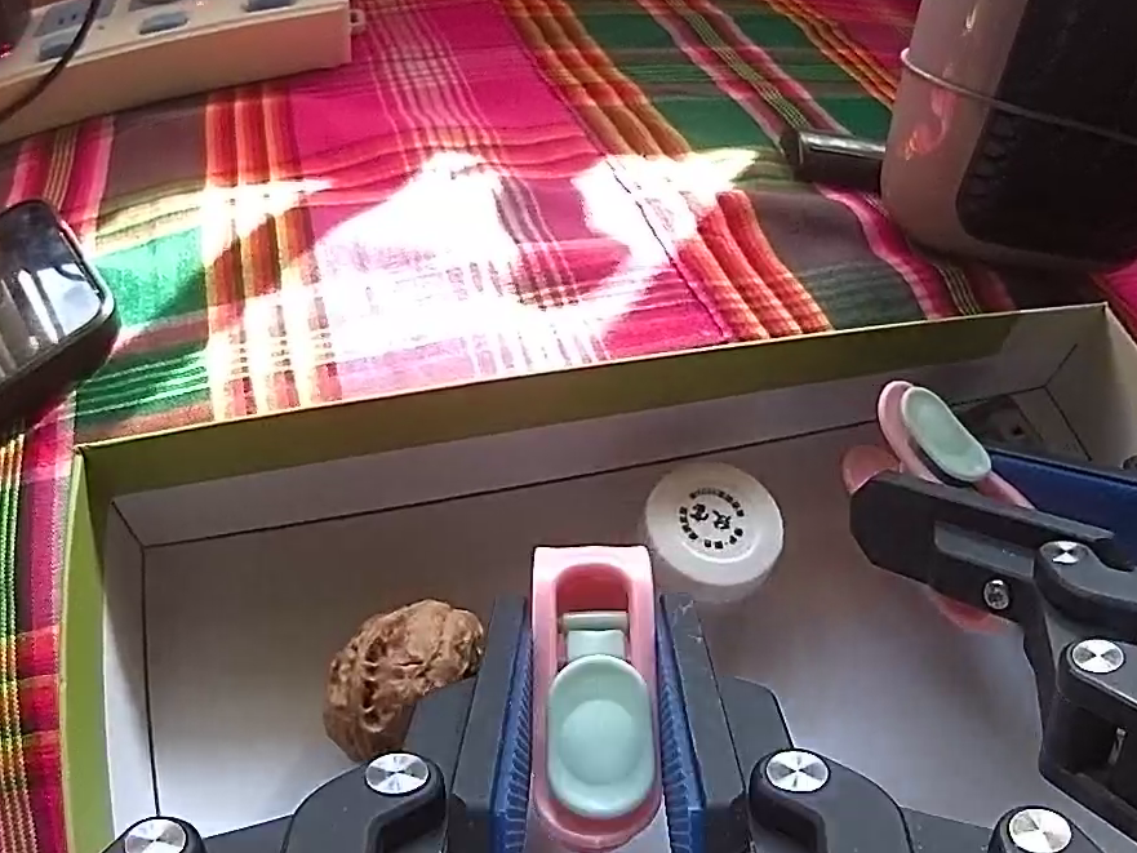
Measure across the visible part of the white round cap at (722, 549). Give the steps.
Actual size ~ 2.7 cm
Edges: (688, 463), (741, 596)
Size in the image = sqrt((741 - 688)**2 + (596 - 463)**2) = 143 px
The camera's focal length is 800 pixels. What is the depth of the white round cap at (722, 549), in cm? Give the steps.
Depth = focal length * actual size / size in the image = 800 * 2.7 / 143 = 15.1 cm
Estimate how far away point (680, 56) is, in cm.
30.5
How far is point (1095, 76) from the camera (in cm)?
17.7
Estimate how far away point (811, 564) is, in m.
0.162
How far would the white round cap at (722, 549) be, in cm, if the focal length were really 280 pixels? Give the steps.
Depth = focal length * actual size / size in the image = 280 * 2.7 / 143 = 5.3 cm
